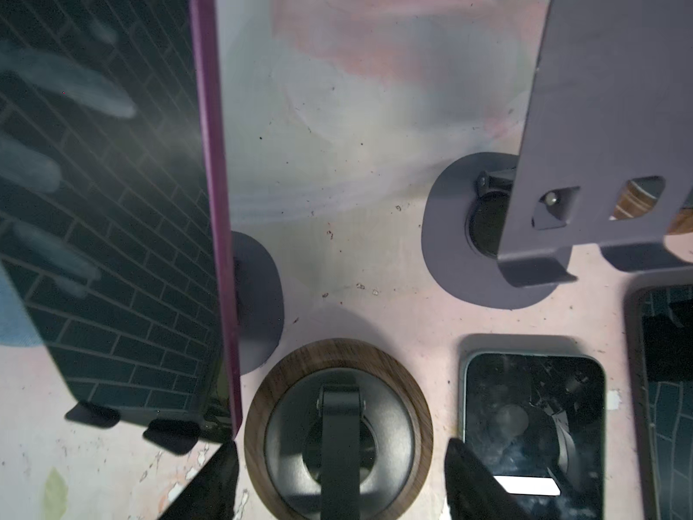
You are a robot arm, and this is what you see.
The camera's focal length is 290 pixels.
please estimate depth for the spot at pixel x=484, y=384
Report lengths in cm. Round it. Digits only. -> 15
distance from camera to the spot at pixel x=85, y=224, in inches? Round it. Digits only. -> 3
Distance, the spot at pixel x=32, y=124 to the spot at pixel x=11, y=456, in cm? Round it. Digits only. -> 23
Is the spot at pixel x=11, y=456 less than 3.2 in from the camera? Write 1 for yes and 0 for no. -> 0
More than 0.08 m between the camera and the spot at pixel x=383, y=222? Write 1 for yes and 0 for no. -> 1
